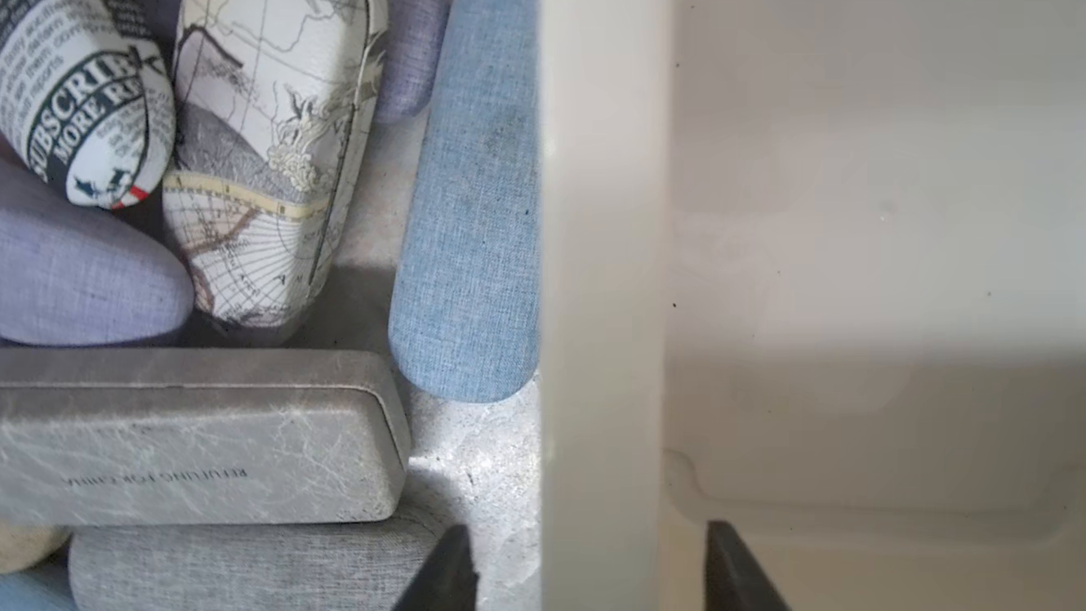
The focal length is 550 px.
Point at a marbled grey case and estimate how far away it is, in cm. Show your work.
Location: (64, 434)
Edges: (149, 524), (150, 348)
Apparent size = √((150 − 149)² + (524 − 348)²) = 176 px
Real size ≈ 6.8 cm
Distance = focal length × real size / apparent size = 550 × 6.8 / 176 = 21.2 cm
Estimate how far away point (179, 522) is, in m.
0.220
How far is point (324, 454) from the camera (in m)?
0.203
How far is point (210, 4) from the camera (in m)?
0.168
